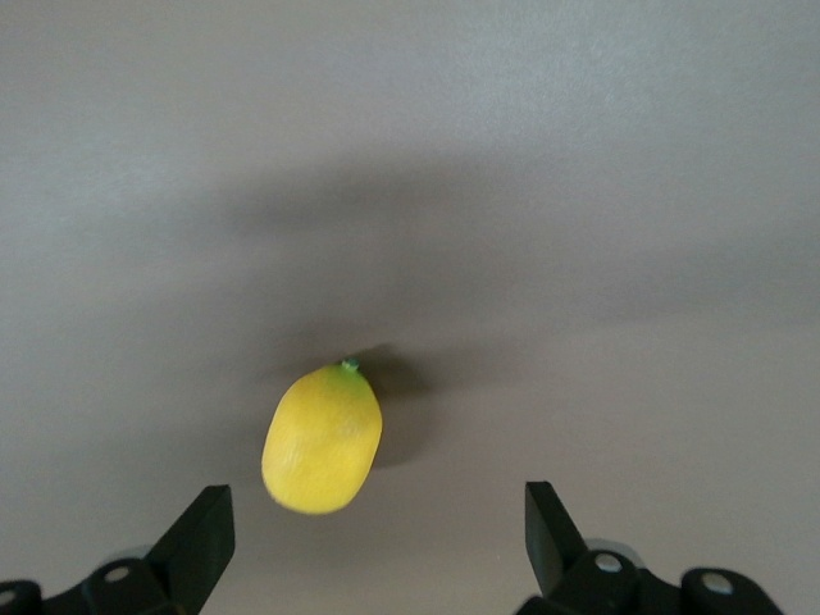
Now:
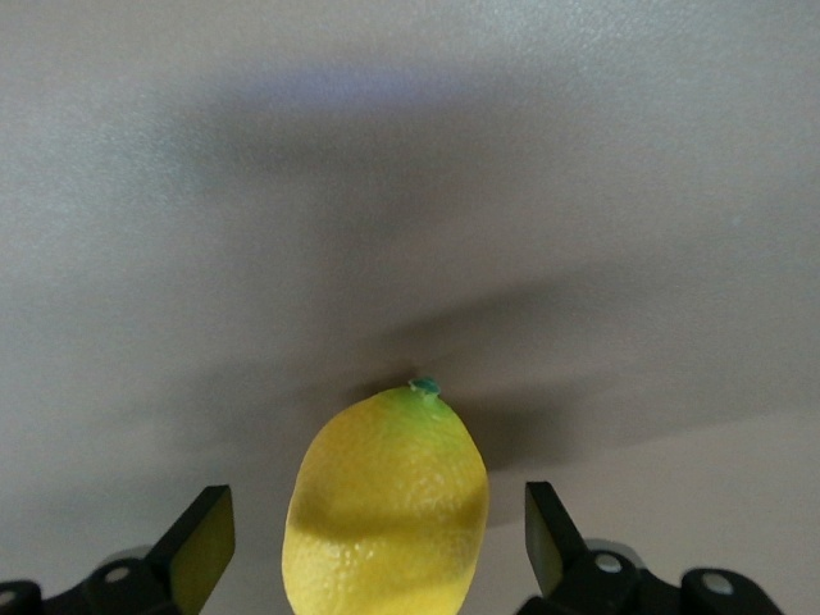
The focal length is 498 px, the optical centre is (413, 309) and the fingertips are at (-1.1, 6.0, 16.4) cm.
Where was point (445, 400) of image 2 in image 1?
[362, 371]
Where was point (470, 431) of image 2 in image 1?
[378, 396]
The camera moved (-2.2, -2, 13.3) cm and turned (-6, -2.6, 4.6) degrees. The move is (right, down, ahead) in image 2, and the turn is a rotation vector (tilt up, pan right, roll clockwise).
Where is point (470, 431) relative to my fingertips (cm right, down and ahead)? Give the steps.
Same point in image 1: (378, 396)
Lens distortion: small
Corrected for the turn = (378, 396) rotated by (6, 2.6, -4.6) degrees = (406, 345)
Parallax in y = 345 - 431 = -86 px
Pixels from centre = 345 - 309 = 36 px
Depth = (focal length × move down - pixels from centre × move ahead) / parallax = (498 × (-2) - 36 × 13.3) / (-86) = (-996 - 478.8) / (-86) = -1474.8 / (-86) = 17.1 cm
Right of the camera = (x - centre x) × depth / focal length = (470 - 413) × 17.1 / 498 = 2.0 cm
Down from the camera = (y - centre y) × depth / focal length = (431 - 309) × 17.1 / 498 = 4.2 cm
Offset = (right, down, depth) - fingertips = (2.0, 4.2, 17.1) - (-1.1, 6.0, 16.4) = (3.1, -1.8, 0.7) cm
Between the fingers? maybe
